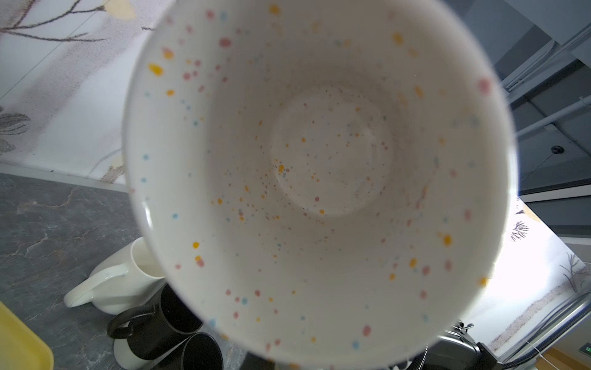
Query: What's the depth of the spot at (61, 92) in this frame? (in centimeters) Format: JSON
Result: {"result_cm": 34.2}
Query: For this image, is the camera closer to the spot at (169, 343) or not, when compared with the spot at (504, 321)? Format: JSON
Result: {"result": true}
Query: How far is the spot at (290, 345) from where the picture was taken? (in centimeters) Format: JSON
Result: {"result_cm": 6.3}
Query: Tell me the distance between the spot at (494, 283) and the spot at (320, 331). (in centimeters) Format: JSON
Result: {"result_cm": 94.6}
